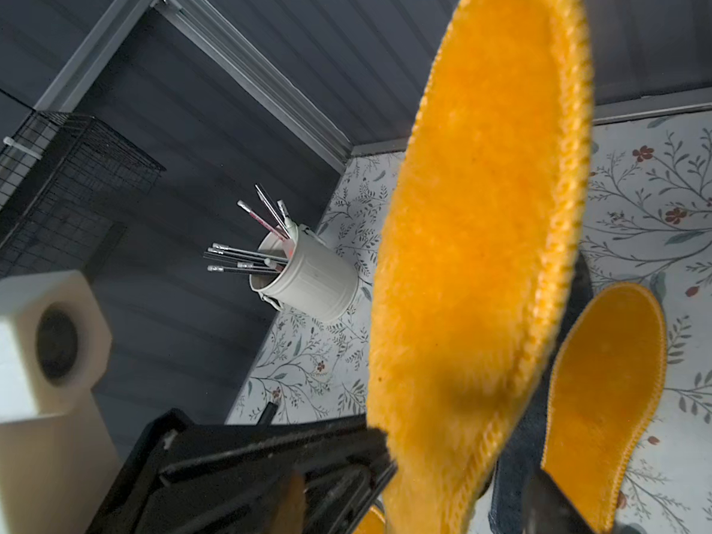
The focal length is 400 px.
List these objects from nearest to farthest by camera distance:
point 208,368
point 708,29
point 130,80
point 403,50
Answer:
1. point 708,29
2. point 403,50
3. point 130,80
4. point 208,368

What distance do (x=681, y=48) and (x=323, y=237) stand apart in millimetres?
535

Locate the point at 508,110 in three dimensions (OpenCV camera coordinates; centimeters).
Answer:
(3.4, -3.2, 8.4)

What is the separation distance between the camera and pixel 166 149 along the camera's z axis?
66.3 centimetres

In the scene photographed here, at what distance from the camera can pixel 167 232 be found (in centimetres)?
67.3

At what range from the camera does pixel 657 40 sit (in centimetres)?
34.0

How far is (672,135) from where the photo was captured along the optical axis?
0.345 meters

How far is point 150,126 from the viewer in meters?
0.647

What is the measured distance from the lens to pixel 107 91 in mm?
613

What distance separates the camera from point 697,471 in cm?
24.1

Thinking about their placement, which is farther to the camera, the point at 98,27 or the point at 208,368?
the point at 208,368

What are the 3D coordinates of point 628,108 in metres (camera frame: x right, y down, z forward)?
(0.300, -0.163, 0.401)

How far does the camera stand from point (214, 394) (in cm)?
72.9

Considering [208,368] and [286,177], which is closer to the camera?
[208,368]

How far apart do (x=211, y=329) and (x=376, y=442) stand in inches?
25.06

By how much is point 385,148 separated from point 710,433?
0.602 m

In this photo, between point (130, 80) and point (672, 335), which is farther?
point (130, 80)

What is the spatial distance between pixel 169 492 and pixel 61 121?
1.855 feet

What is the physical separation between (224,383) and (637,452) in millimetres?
634

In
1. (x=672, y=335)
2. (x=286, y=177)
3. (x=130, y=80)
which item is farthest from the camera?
(x=286, y=177)

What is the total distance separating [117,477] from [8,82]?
0.570 metres

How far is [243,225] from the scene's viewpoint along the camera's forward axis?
0.738 metres

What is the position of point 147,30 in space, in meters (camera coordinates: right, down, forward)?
(-0.294, -0.319, 0.631)
